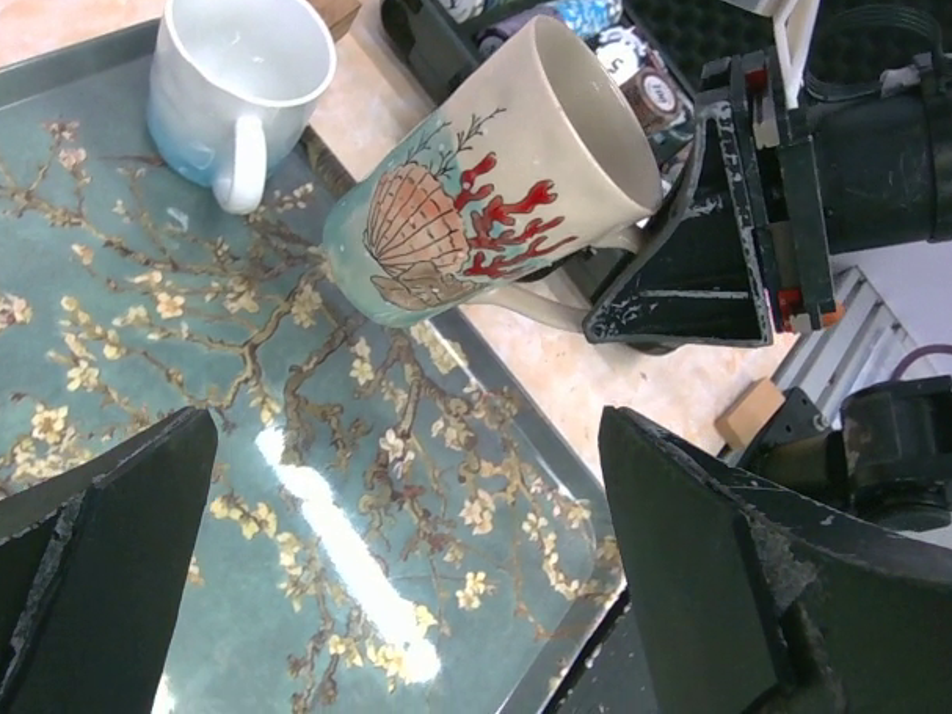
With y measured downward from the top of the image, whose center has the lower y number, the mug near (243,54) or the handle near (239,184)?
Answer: the mug
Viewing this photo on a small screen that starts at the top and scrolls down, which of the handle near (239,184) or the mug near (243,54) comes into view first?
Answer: the mug
